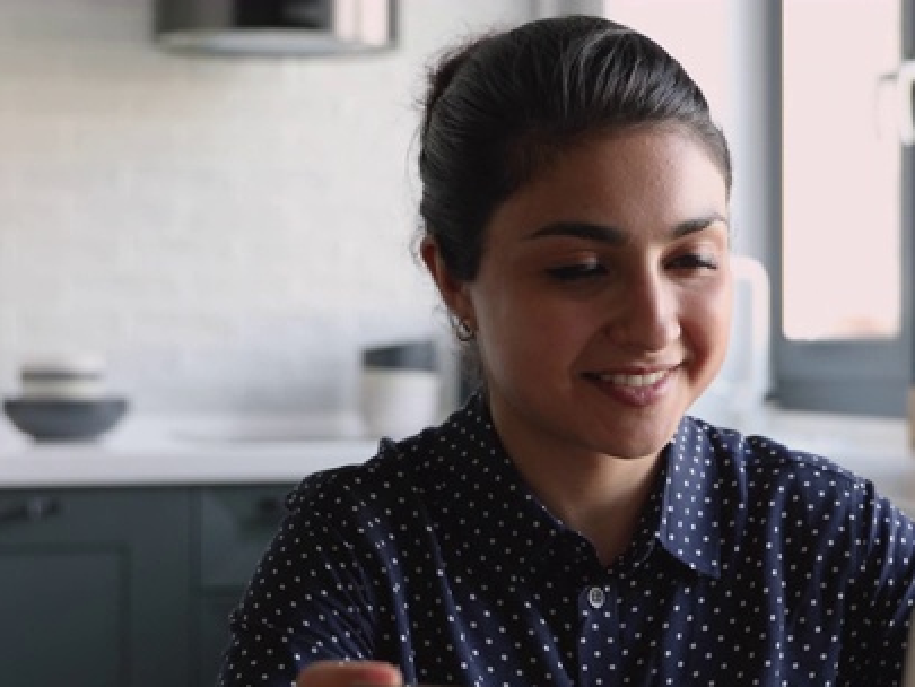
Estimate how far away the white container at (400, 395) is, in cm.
404.1
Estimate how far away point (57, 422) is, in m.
3.755
